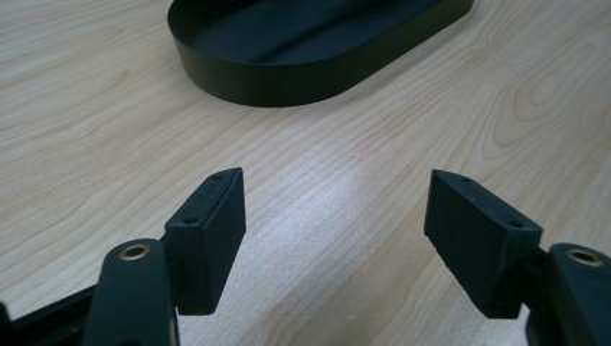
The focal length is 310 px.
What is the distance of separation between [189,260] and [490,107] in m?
0.20

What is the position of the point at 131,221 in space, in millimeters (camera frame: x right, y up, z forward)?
(-84, -23, 150)

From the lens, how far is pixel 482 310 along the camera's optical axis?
7.3 cm

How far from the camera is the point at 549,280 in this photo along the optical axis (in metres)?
0.06

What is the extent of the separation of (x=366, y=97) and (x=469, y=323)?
0.14 m

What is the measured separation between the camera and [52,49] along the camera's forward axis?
24.6 centimetres

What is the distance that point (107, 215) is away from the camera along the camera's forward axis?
0.15m

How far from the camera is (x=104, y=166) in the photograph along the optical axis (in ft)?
0.56

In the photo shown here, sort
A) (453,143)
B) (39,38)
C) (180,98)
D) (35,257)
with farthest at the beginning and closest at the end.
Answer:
(39,38)
(180,98)
(453,143)
(35,257)

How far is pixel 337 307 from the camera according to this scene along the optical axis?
12.5cm

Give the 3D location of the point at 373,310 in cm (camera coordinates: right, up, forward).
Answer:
(2.7, -5.5, 12.4)

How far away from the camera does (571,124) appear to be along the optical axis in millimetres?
188

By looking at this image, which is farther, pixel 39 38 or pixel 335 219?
pixel 39 38

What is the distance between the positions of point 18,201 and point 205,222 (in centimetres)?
15.3

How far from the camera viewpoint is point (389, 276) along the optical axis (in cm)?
13.3

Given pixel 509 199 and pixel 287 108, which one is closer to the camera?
pixel 509 199

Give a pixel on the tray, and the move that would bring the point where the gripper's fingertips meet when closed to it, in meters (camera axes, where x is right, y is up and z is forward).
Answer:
[303,65], offset (-0.011, 0.070, 0.068)

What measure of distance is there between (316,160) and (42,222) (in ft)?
0.46
